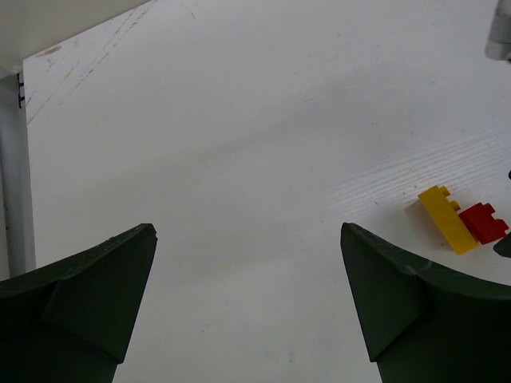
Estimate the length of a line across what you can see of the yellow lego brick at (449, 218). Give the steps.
True size ~ 6.3 cm
Edges: (429, 188), (471, 250)
Size in the image = sqrt((471 - 429)**2 + (250 - 188)**2) = 75 px
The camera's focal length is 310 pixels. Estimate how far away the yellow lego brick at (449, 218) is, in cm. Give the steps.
Distance from the camera = focal length * true size / size in the image = 310 * 6.3 / 75 = 26.0 cm
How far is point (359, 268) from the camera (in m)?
0.124
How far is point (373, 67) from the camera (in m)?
0.371
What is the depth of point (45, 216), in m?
0.412
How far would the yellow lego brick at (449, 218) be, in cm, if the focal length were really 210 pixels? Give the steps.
Distance from the camera = focal length * true size / size in the image = 210 * 6.3 / 75 = 17.6 cm
